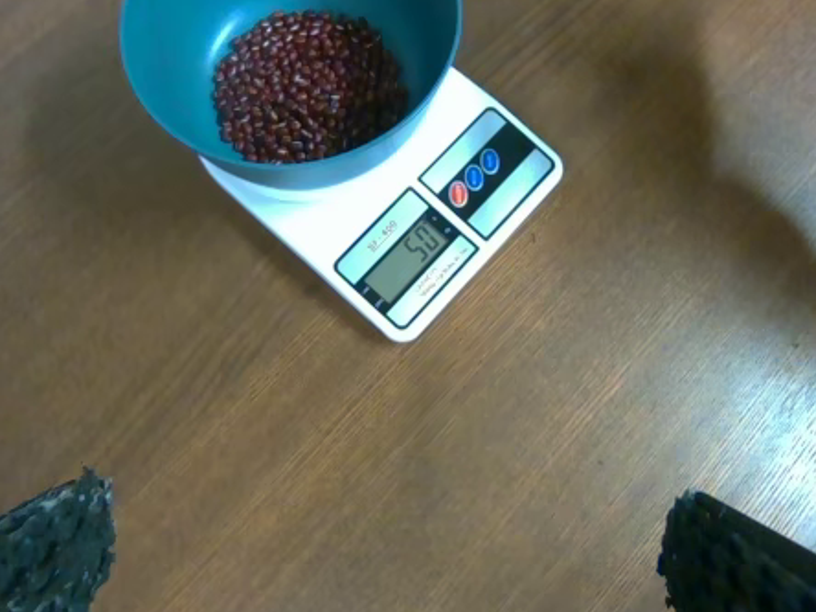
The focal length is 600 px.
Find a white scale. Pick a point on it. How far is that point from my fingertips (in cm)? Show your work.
Where the fingertips would meet: at (391, 519), depth ≈ 9.5 cm
White scale: at (394, 232), depth ≈ 34.9 cm
Forward = object depth - fingertip depth = 34.9 - 9.5 = 25.4 cm
Right of the fingertips ≈ -0.1 cm
Down from the fingertips ≈ -7.8 cm
Total distance = √(forward² + right² + down²) = √(25.4² + (-0.1)² + (-7.8)²) = 26.6 cm
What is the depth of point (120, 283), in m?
0.366
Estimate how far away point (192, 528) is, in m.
0.329
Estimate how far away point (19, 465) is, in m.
0.339
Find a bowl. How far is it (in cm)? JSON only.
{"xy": [186, 13], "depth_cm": 33.1}
